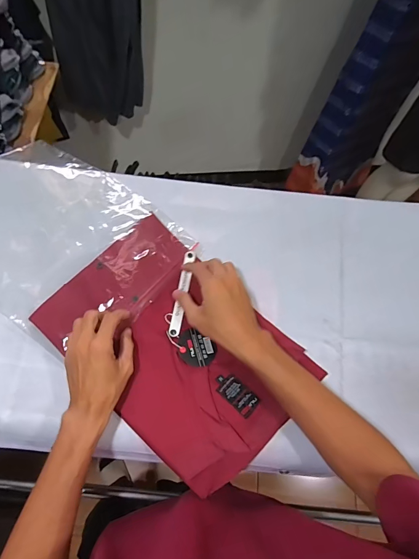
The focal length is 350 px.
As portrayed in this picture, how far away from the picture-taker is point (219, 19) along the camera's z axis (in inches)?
56.06

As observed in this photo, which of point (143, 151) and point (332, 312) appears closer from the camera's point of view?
point (332, 312)

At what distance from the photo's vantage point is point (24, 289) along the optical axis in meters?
0.516

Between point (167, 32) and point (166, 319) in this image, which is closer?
point (166, 319)

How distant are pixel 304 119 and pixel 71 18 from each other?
3.253 ft

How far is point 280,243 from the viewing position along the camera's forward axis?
0.621 meters

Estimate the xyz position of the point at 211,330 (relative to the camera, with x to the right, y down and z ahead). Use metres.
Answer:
(0.000, 0.074, 0.471)

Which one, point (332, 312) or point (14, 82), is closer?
point (332, 312)

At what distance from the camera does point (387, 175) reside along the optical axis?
140.8 centimetres

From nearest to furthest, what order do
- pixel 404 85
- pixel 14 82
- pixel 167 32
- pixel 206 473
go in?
pixel 206 473 < pixel 14 82 < pixel 167 32 < pixel 404 85

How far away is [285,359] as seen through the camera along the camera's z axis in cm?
44.5

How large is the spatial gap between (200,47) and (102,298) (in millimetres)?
1320

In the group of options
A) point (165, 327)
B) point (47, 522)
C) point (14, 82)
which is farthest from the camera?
point (14, 82)

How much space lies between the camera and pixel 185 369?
482mm

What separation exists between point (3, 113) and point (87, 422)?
0.657m

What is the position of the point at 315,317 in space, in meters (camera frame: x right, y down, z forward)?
(0.162, 0.067, 0.570)

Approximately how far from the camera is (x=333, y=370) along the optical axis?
53.1 centimetres

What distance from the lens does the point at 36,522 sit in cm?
32.7

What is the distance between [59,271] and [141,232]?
5.76 inches

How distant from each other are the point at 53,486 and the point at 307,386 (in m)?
0.323

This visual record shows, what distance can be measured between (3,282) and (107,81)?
99.0cm

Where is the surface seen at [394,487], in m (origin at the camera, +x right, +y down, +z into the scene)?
(0.186, 0.215, 0.355)

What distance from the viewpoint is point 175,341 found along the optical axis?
0.496 m
